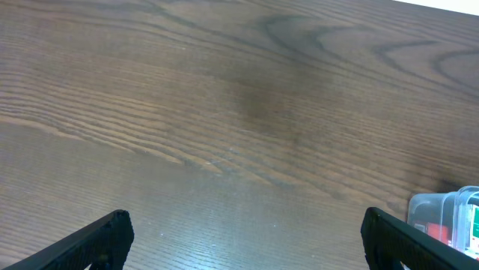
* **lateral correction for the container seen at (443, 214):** right
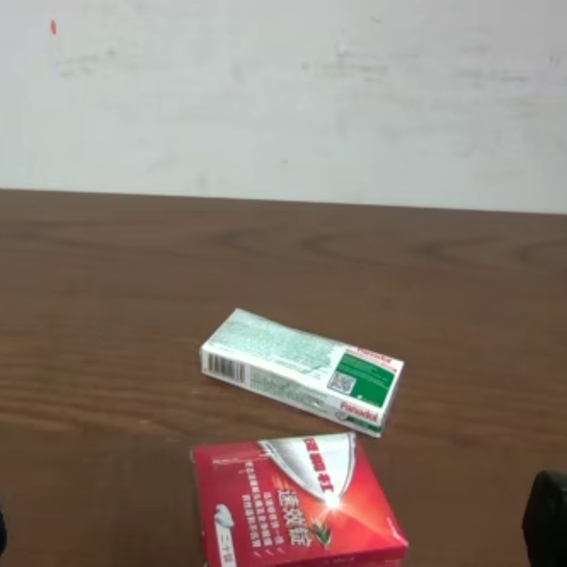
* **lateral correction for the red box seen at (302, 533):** right
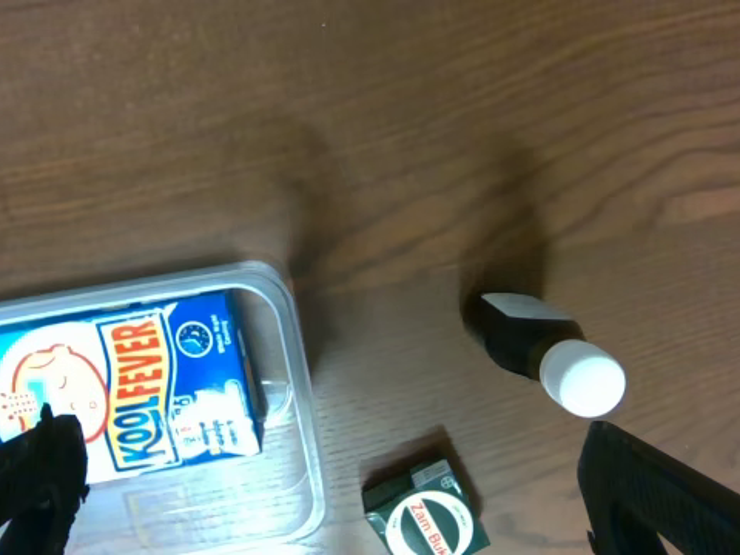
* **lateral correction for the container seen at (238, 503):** left
